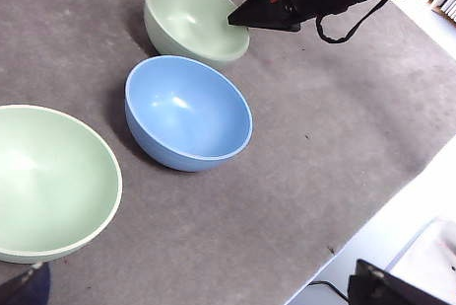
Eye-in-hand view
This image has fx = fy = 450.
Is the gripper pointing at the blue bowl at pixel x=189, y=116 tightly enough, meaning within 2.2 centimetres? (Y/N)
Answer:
N
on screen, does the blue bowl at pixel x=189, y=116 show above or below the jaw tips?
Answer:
above
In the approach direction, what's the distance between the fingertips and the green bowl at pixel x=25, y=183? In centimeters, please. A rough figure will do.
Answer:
25 centimetres
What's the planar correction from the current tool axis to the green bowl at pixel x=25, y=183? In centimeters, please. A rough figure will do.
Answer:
15 centimetres left; 6 centimetres down
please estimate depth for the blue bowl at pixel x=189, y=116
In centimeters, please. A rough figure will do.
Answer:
52 centimetres
